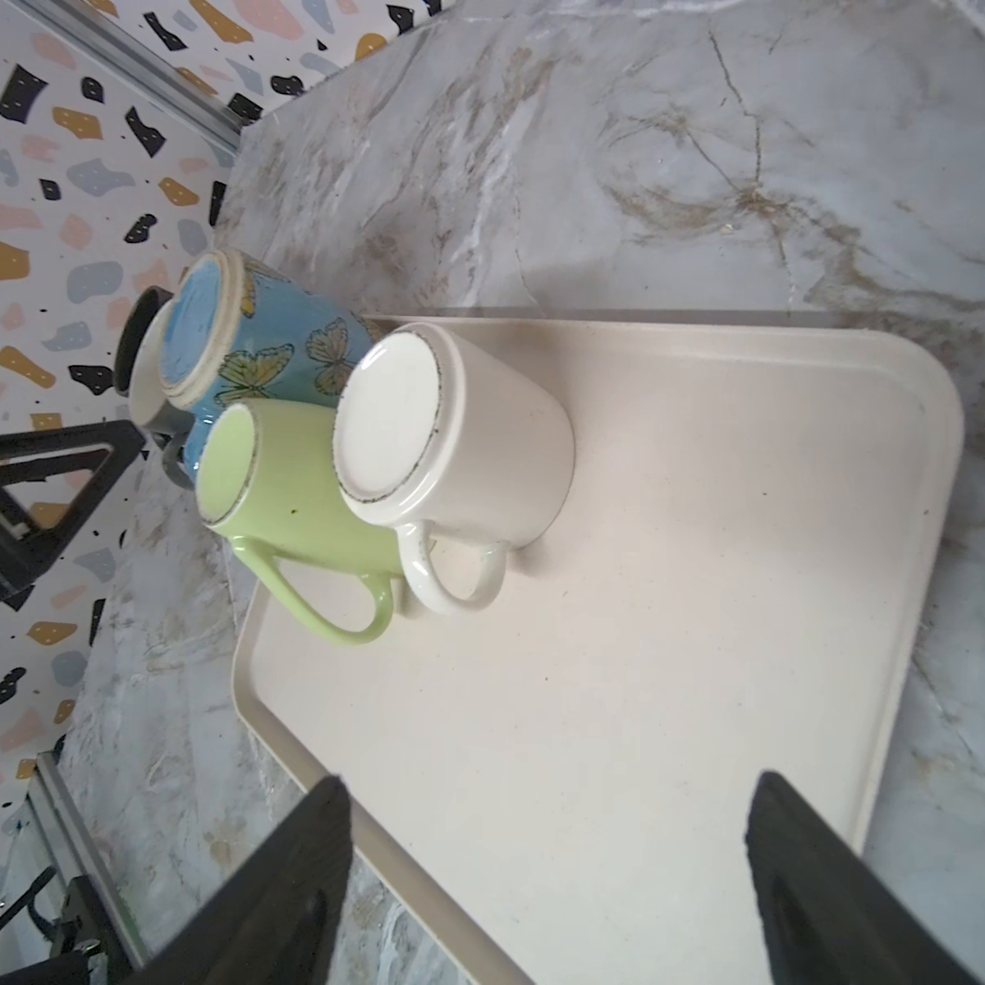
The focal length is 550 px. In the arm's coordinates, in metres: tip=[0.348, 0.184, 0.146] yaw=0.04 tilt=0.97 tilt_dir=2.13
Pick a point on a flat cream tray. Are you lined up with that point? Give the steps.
Flat cream tray: at (711, 597)
Where the gripper would land if it went straight down: (765, 751)
Offset right in the picture ≈ -0.013 m
Offset up in the picture ≈ 0.051 m
Picture right, in the arm's axes = (cos(yaw), sin(yaw)) = (cos(0.04), sin(0.04)) = (0.999, 0.040)
Picture up, in the arm's axes = (-sin(yaw), cos(yaw)) = (-0.040, 0.999)
Move = offset right × picture right + offset up × picture up = -0.013 × (0.999, 0.040) + 0.051 × (-0.040, 0.999) = (-0.015, 0.050) m
New position = tip + move = (0.348, 0.184) + (-0.015, 0.050) = (0.333, 0.234) m
Length of the move = √((-0.015)² + 0.050²) = 0.052 m
Lined up (within 0.02 m)? 0.052 ≥ 0.02, so no
